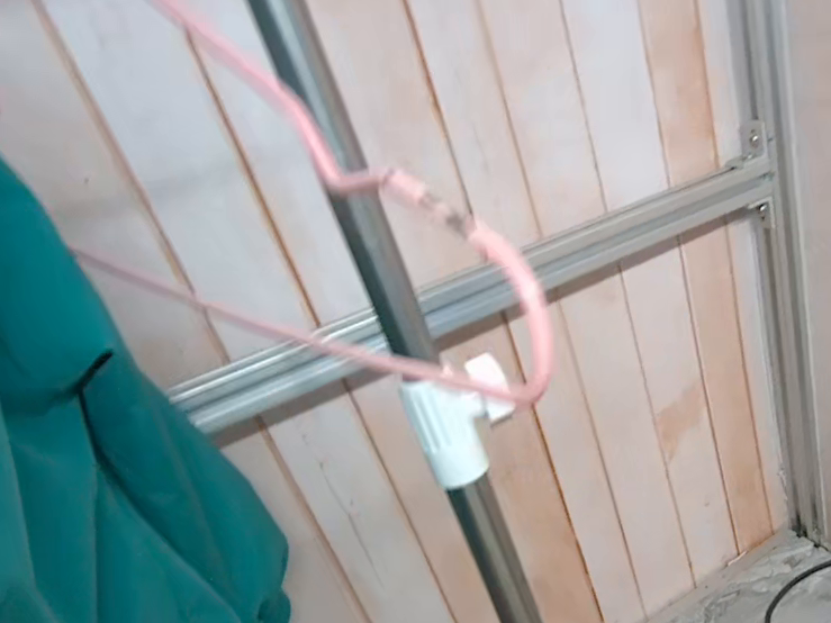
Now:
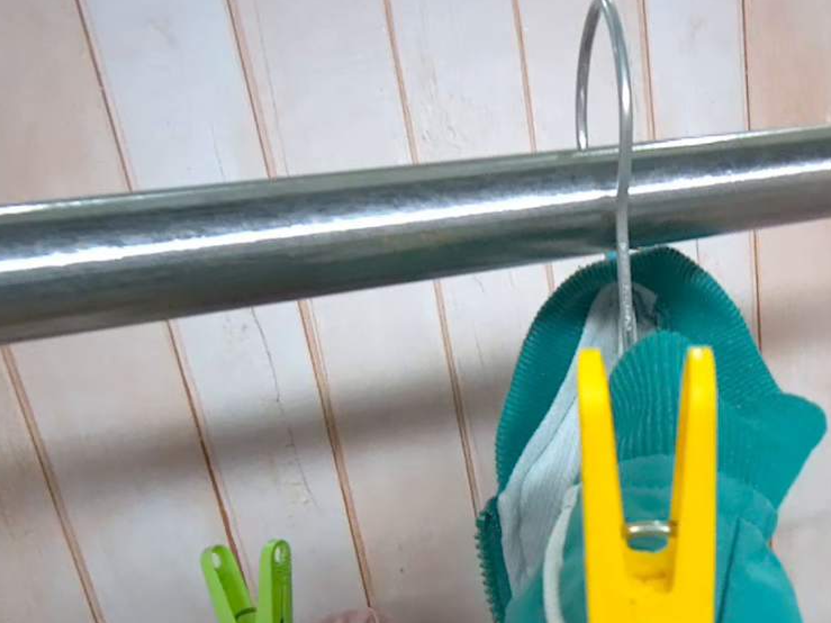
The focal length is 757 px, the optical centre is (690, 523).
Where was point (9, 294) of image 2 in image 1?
out of view
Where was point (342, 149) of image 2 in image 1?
out of view
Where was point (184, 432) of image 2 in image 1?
out of view
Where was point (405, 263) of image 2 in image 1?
out of view
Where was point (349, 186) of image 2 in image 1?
out of view
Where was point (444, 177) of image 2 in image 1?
out of view
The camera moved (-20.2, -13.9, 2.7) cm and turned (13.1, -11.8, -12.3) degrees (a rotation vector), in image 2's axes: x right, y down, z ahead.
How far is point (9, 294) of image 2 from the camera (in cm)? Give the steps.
Same point in image 1: out of view, so can't triangulate
Estimated depth ≈ 13.4 cm
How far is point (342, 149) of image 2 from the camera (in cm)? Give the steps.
Same point in image 1: out of view, so can't triangulate
Estimated depth ≈ 41.3 cm
